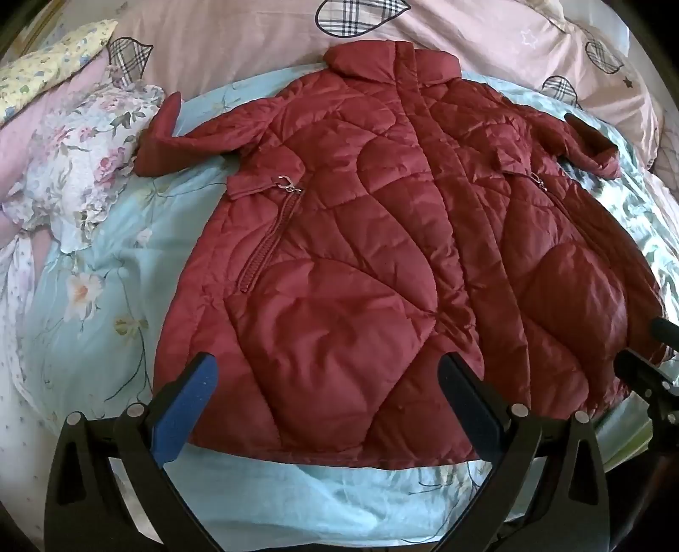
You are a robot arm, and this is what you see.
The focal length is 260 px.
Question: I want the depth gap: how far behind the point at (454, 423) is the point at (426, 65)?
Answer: Approx. 0.206 meters.

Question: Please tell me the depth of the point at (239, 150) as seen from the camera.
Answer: Approx. 0.332 meters.

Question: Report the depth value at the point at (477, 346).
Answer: Approx. 0.170 meters.

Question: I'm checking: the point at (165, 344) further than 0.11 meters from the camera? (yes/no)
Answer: Yes.

